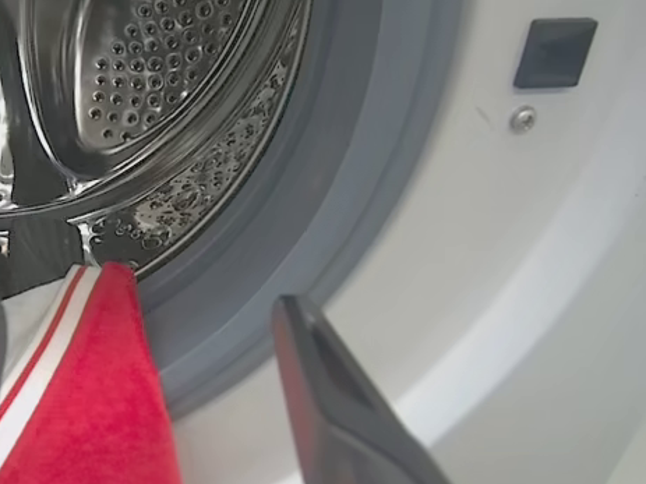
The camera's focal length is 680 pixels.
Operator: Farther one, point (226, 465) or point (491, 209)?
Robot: point (226, 465)
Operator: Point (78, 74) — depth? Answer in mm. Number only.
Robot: 533
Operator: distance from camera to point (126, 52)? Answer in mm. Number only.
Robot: 544
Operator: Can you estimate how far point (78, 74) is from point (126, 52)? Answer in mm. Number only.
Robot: 44
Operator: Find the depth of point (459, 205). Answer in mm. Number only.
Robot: 255
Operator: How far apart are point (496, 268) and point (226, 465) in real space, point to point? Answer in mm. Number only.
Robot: 140
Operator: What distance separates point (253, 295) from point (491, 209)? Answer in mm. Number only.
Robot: 88
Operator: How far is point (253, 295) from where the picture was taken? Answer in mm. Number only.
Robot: 258
